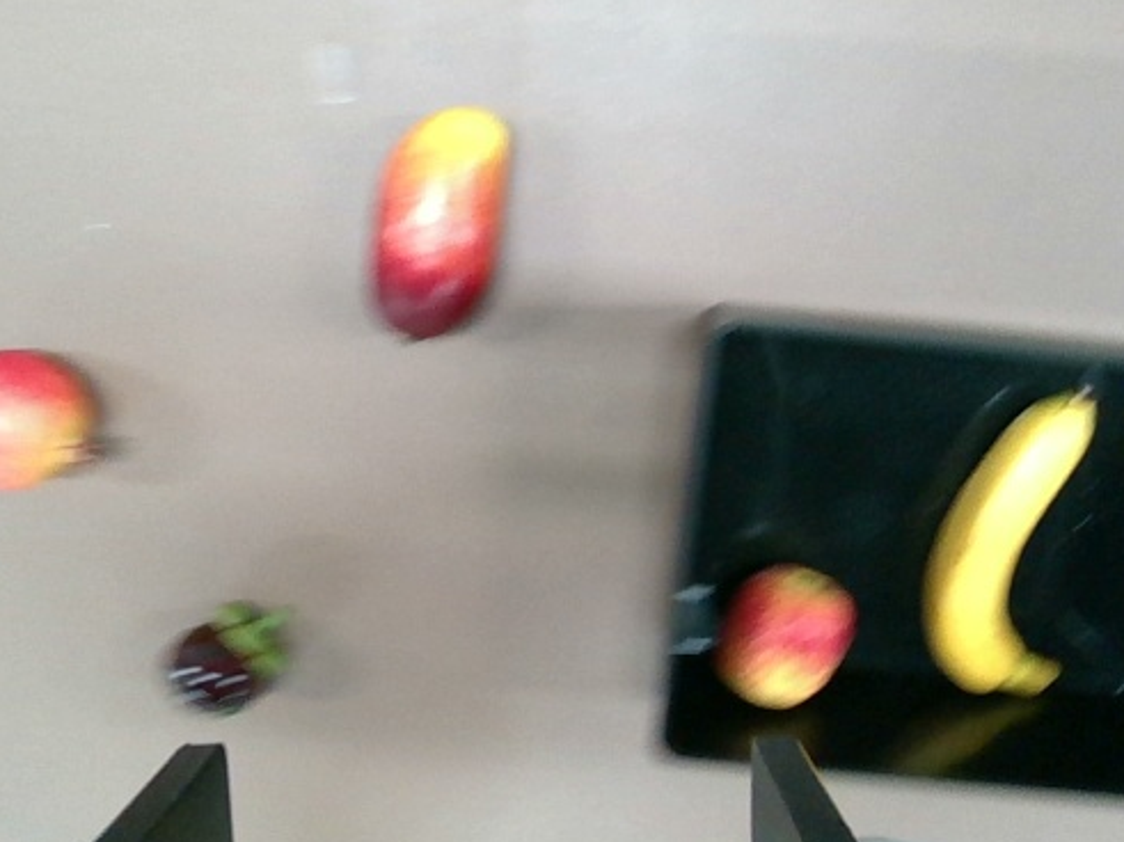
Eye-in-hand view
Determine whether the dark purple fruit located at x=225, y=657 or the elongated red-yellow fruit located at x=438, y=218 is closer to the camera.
The elongated red-yellow fruit.
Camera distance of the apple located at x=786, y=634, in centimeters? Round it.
~49 cm.
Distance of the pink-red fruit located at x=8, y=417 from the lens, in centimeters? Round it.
~47 cm.
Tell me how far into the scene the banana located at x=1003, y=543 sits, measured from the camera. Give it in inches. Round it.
~20 in.
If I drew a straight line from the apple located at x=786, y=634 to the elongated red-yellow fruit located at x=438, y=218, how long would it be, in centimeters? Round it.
~29 cm.
